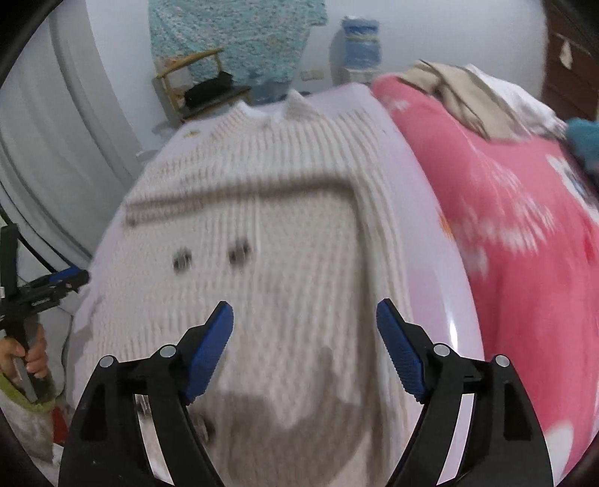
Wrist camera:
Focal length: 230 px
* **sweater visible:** yes
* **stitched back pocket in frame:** no
